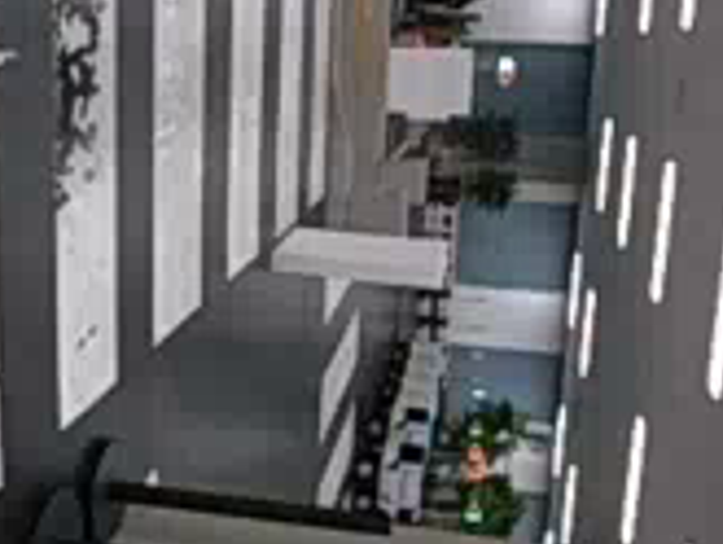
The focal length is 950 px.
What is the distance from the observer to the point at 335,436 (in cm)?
818.7

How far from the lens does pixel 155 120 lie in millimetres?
3082

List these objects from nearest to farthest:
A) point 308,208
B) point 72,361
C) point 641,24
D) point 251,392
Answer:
point 72,361 < point 251,392 < point 308,208 < point 641,24

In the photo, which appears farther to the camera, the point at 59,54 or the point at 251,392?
the point at 251,392

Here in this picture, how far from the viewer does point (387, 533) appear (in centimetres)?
283.7

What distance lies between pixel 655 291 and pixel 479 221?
18.033 ft

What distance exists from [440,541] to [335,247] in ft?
7.845

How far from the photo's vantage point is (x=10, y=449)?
2.263m

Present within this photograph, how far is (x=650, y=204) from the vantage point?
9.406m

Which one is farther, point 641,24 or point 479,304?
point 479,304

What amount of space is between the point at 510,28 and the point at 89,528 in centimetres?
1174.7

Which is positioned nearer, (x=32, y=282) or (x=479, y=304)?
(x=32, y=282)

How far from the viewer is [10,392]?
2.253 metres

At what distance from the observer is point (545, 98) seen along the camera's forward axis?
1348.0cm

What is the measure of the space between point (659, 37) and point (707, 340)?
3.882 m

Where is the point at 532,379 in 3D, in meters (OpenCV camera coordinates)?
(2.425, 1.545, 14.134)

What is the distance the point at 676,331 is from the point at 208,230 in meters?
5.166

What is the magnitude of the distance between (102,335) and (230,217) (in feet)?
4.582

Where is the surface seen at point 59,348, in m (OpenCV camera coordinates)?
(-0.813, 0.207, 2.494)

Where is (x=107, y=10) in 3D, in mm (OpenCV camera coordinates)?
(-718, -737, 2598)

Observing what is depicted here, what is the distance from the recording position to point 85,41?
2.485 m

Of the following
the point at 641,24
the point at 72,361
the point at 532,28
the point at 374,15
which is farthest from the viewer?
the point at 532,28

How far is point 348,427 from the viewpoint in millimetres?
9071
